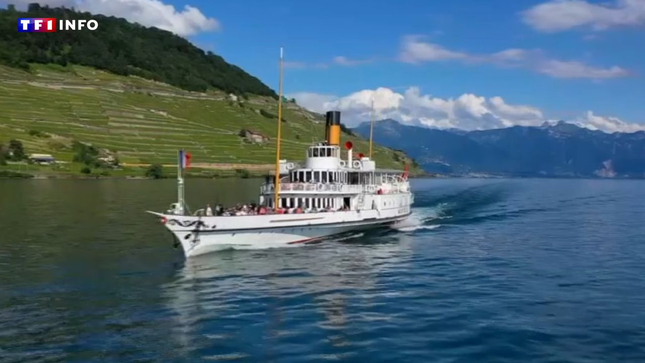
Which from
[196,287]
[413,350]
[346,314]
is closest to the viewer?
[413,350]

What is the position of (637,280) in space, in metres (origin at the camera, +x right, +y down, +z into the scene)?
(19.88, 6.25, 38.94)

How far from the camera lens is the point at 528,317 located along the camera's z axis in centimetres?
2922

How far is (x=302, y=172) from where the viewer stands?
58500mm

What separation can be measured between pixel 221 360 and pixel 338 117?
42.4 meters

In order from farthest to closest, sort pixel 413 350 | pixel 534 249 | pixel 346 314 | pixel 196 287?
pixel 534 249 → pixel 196 287 → pixel 346 314 → pixel 413 350

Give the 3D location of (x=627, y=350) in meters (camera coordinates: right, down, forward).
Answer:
(12.30, 6.79, 24.84)

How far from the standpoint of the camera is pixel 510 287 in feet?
118

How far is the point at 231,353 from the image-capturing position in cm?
2392

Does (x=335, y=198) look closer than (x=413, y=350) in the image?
No

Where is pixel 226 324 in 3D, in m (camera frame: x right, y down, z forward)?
(-4.33, 6.44, 27.78)

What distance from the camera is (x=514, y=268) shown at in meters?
42.4

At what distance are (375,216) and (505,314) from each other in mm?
33058

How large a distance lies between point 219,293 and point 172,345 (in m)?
9.04

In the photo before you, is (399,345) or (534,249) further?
(534,249)

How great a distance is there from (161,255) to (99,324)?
19.6 metres

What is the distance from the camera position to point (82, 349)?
79.7 ft

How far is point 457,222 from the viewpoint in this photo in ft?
252

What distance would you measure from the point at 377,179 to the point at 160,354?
4571 centimetres

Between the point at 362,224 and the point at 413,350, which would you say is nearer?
the point at 413,350

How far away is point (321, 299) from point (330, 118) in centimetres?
3286

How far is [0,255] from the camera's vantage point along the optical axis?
45594 mm

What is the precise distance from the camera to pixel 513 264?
44250 mm
